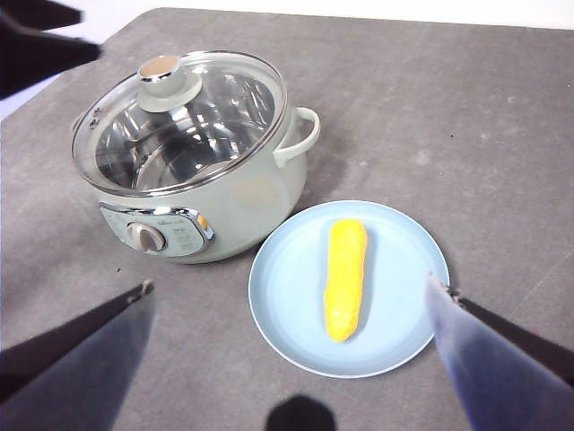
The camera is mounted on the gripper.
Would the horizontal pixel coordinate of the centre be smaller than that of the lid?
no

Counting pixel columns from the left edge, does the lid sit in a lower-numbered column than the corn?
yes

